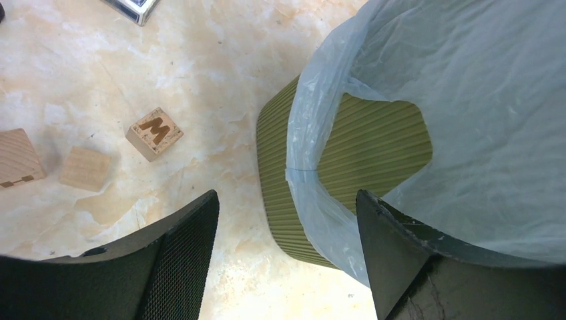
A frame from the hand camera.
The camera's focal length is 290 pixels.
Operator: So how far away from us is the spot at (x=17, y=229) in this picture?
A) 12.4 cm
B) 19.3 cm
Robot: B)
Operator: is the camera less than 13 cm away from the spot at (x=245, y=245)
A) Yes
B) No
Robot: B)
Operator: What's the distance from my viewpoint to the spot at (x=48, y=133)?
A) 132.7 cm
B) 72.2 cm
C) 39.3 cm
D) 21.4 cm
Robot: D)
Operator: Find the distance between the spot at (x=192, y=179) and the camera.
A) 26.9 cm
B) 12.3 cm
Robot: A)
